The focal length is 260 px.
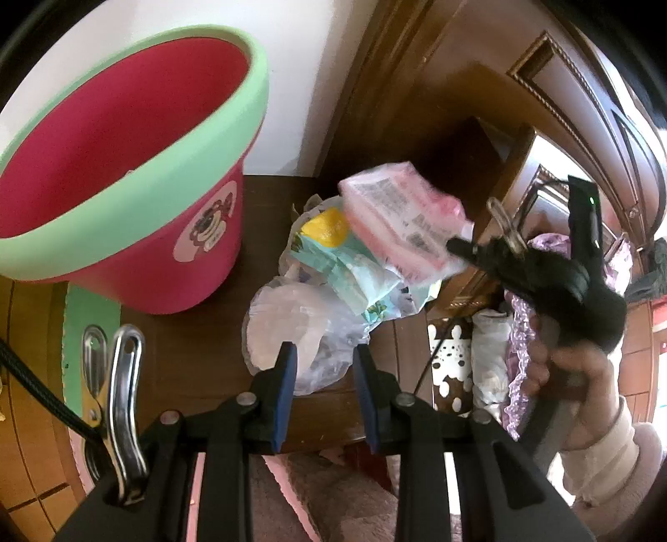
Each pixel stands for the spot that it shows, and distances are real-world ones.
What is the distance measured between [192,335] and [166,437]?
0.260 meters

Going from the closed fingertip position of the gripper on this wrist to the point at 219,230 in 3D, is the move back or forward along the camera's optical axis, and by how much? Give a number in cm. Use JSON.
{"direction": "forward", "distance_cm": 5.1}

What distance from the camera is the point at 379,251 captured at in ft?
0.744

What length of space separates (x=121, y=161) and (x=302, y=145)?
24.5 cm

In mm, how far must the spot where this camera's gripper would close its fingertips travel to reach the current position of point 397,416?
63

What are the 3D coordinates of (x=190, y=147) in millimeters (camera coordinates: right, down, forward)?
(-57, -58, 86)

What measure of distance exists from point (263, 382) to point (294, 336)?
0.187m

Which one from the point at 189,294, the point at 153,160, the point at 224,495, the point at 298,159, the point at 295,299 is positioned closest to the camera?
the point at 224,495

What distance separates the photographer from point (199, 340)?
0.287 metres

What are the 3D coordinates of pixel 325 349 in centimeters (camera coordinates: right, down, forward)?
(0.2, 7.0, 27.8)

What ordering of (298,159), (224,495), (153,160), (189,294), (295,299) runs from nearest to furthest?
(224,495), (153,160), (189,294), (295,299), (298,159)

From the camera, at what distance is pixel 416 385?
0.335 m

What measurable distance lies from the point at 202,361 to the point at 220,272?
11.9 centimetres

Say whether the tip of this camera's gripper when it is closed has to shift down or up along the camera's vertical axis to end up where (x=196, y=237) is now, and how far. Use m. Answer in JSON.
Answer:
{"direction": "up", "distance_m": 0.066}

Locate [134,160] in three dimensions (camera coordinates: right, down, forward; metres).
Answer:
(-0.233, -0.154, 0.222)

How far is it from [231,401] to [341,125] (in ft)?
0.916

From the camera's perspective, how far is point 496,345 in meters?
0.372

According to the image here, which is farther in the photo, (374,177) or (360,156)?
(360,156)

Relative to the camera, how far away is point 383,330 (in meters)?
0.347

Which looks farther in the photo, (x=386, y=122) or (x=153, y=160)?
(x=386, y=122)

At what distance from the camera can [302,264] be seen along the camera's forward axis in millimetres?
279

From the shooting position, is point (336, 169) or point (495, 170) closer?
point (495, 170)

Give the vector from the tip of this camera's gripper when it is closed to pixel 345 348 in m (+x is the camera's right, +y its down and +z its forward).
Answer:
(0.024, 0.035, 0.148)

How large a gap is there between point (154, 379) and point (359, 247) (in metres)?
0.298

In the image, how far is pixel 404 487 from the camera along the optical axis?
46 mm

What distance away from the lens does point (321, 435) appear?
11.40 inches

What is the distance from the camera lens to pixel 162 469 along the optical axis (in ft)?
0.146
